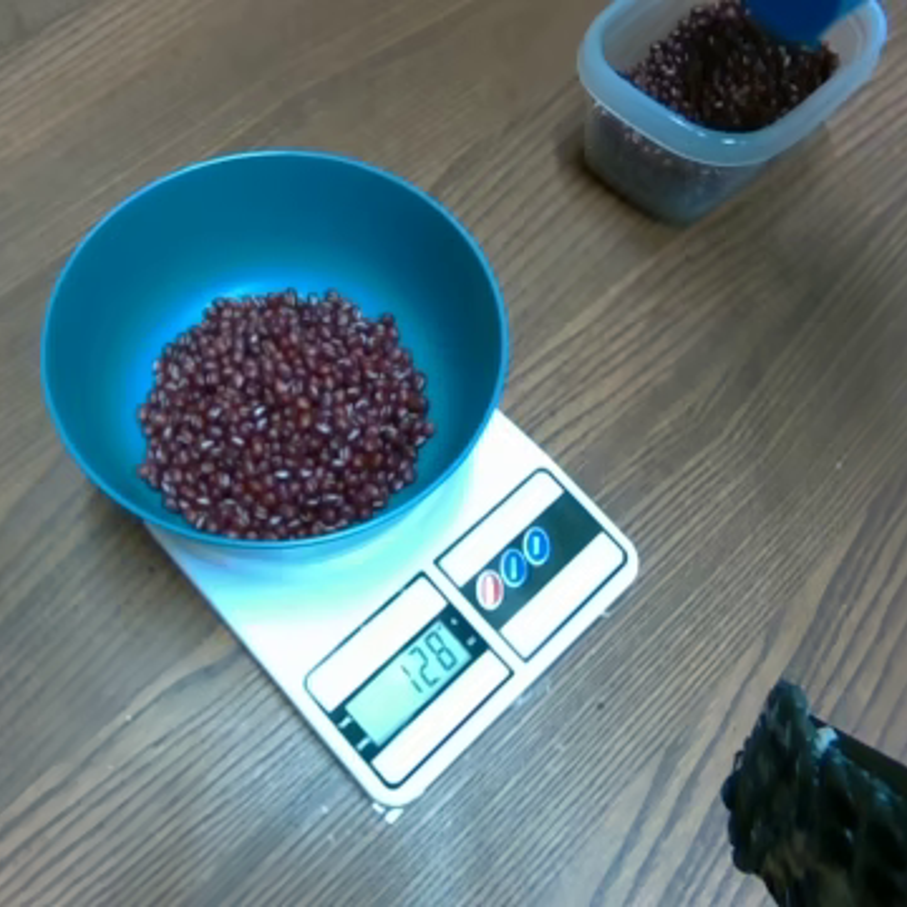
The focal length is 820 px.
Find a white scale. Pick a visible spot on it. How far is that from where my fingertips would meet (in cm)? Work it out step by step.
Where the fingertips would meet: pixel (359, 745), depth ~ 9.5 cm
White scale: pixel (404, 626), depth ~ 33.3 cm
Forward = object depth - fingertip depth = 33.3 - 9.5 = 23.8 cm
Right of the fingertips ~ 1.6 cm
Down from the fingertips ~ 3.5 cm
Distance = sqrt(forward**2 + right**2 + down**2) = sqrt(23.8**2 + 1.6**2 + 3.5**2) = 24.1 cm
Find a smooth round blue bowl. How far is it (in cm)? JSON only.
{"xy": [258, 222], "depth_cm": 35.5}
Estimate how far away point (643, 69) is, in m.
0.46
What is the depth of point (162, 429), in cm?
33.4
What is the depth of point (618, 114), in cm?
39.9
